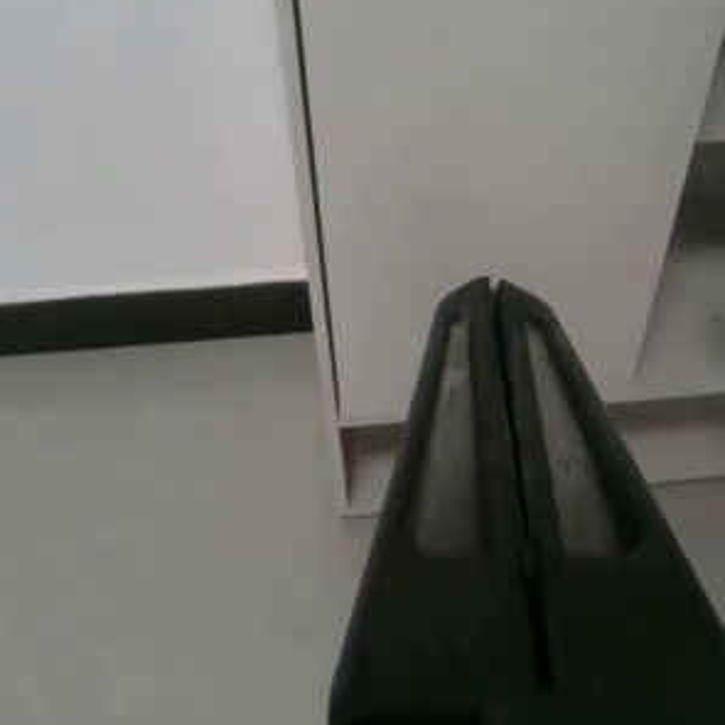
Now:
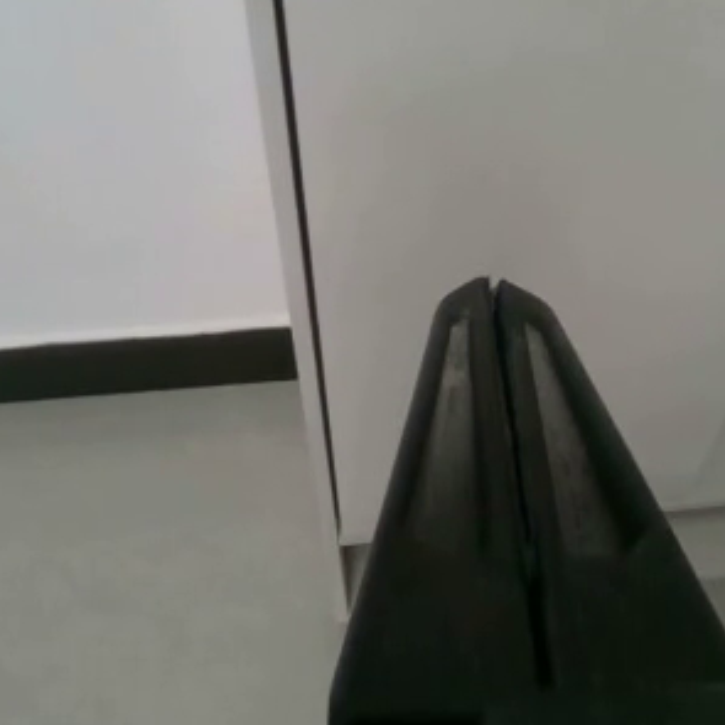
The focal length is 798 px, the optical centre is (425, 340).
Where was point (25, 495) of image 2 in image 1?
[73, 423]
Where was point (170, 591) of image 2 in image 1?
[199, 495]
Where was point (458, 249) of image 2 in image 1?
[428, 139]
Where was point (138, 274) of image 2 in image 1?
[171, 231]
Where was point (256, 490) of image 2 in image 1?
[271, 416]
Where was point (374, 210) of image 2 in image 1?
[366, 104]
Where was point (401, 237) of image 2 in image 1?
[386, 128]
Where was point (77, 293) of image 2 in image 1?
[119, 249]
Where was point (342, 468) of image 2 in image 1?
[345, 341]
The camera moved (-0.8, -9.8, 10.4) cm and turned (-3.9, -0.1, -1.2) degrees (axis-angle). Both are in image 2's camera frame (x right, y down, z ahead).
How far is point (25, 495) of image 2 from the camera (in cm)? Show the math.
Match in image 1: (73, 423)
Lens distortion: small
Corrected for the turn = (73, 423) rotated by (3.9, 0.1, 1.2) degrees = (75, 361)
Shift in y = 361 - 495 = -134 px
Pixels from centre = 361 - 340 = 21 px
Depth = (focal length * move down - pixels from centre * move ahead) / shift = (798 * (-9.8) - 21 * 10.4) / (-134) = (-7820.4 - 218.4) / (-134) = -8038.8 / (-134) = 60.0 cm
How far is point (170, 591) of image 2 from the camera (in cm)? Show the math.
Match in image 1: (199, 495)
Lens distortion: small
Corrected for the turn = (199, 495) rotated by (3.9, 0.1, 1.2) degrees = (200, 435)
Shift in y = 435 - 591 = -156 px
Pixels from centre = 435 - 340 = 95 px
Depth = (focal length * move down - pixels from centre * move ahead) / shift = (798 * (-9.8) - 95 * 10.4) / (-156) = (-7820.4 - 988) / (-156) = -8808.4 / (-156) = 56.5 cm
